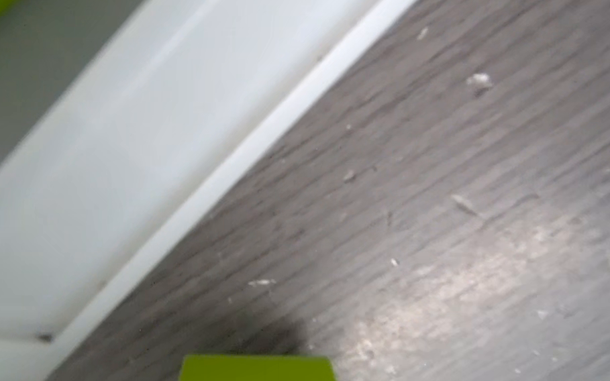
Depth-wise, which is further back, pixel 484,221 or pixel 50,328?
Pixel 484,221.
What's the depth of pixel 347,288 in this frame?
Roughly 10 centimetres.
Tell me the distance from the camera to pixel 177,268.
Roughly 10 centimetres.
Determine whether pixel 240,312 is positioned at a distance of less than 20 centimetres from the camera.
Yes.
In the actual world, pixel 347,288 is how far from pixel 498,56?
Roughly 6 centimetres.
How far off is pixel 498,56 from whoever took this picture?
Roughly 10 centimetres.
